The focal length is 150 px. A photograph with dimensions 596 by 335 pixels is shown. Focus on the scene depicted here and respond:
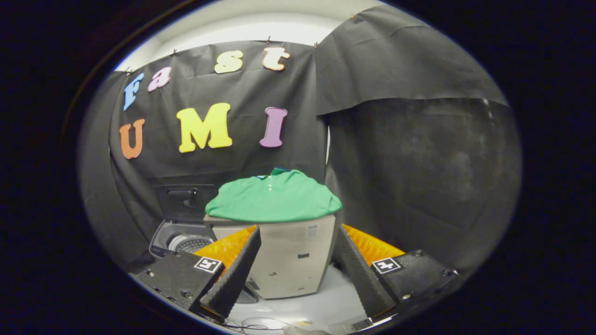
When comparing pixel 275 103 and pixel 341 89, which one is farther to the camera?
pixel 275 103

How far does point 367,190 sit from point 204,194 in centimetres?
77.9

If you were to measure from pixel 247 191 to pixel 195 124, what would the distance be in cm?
67.3

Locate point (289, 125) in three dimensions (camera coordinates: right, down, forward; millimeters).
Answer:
(-82, -327, 950)

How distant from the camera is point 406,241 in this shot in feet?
1.498

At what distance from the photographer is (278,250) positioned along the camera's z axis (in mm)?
376

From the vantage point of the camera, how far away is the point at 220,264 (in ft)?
0.218

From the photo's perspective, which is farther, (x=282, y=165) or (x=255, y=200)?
(x=282, y=165)

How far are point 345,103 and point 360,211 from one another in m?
0.654

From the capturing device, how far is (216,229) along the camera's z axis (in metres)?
0.316

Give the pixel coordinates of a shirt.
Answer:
[274, 196]

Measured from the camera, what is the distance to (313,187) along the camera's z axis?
1.565 feet

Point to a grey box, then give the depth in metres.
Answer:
[293,260], 0.405 metres

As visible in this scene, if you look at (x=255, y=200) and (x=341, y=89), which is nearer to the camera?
(x=255, y=200)

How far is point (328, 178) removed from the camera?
3.313 feet

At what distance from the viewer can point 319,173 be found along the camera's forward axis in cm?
101.0

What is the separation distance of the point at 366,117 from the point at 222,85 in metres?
0.872

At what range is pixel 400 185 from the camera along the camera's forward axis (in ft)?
1.656

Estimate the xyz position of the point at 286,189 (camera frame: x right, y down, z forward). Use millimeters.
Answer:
(-50, 74, 470)
